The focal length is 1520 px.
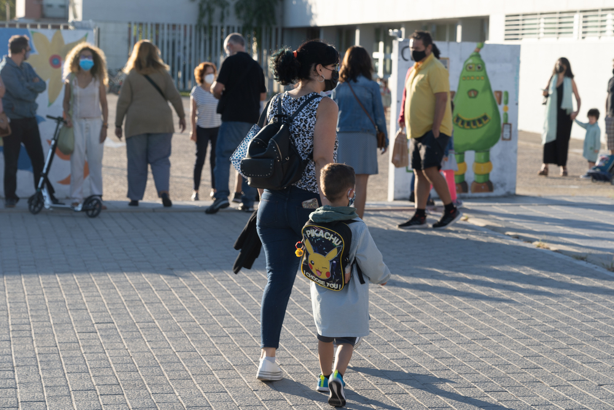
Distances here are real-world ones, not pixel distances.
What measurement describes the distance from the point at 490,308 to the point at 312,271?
3.70 m

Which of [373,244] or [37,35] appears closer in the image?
[373,244]

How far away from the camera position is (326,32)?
74.9m

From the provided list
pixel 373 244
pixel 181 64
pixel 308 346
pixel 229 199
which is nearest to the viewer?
pixel 373 244

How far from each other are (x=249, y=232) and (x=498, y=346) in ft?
6.09

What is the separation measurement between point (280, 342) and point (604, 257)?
17.9 feet

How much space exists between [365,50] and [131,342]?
275 inches

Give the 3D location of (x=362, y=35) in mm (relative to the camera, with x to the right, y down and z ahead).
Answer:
(2423, -7389, 66437)

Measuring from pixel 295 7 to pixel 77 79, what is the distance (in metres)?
58.6

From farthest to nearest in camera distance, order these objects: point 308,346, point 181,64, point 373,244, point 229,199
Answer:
point 181,64, point 229,199, point 308,346, point 373,244

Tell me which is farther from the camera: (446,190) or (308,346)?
(446,190)

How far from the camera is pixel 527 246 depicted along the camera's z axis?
1523 centimetres

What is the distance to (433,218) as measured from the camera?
17.9 m

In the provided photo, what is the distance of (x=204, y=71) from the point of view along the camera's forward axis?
1977 cm

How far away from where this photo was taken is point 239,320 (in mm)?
10172

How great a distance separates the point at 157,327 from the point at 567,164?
21334mm

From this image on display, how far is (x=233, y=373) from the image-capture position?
8281mm

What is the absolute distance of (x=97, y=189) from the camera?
17.8 metres

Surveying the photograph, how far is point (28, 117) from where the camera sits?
57.7 feet

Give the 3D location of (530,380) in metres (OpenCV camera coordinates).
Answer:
(1.21, 0.94, 8.23)

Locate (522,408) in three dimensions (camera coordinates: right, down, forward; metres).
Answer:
(1.06, 1.00, 7.47)

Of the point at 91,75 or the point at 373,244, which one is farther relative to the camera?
the point at 91,75

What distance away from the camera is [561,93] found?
27.0 m
